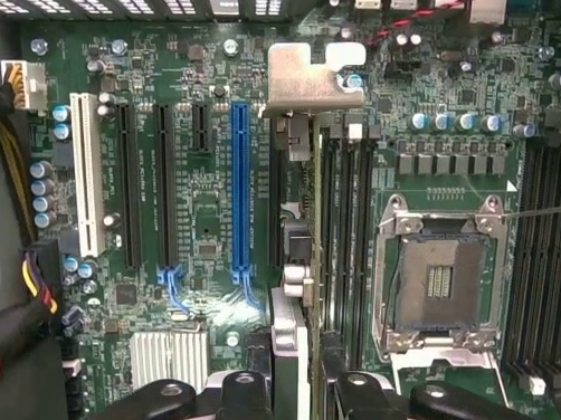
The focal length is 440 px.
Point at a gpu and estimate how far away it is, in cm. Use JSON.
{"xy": [292, 347], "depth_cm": 13.2}
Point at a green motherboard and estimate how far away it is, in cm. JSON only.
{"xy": [199, 196], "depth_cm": 24.6}
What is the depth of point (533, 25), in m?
0.235
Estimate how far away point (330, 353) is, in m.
0.133
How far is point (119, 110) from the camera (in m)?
0.227
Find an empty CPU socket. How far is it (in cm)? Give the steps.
Position in the image: (443, 275)
Opposite edges: (373, 277), (503, 280)
Size in the image = sqrt((503 - 373)^2 + (280 - 277)^2) = 130 px
Actual size: about 7.8 cm
Distance = focal length * actual size / size in the image = 440 * 7.8 / 130 = 26.4 cm
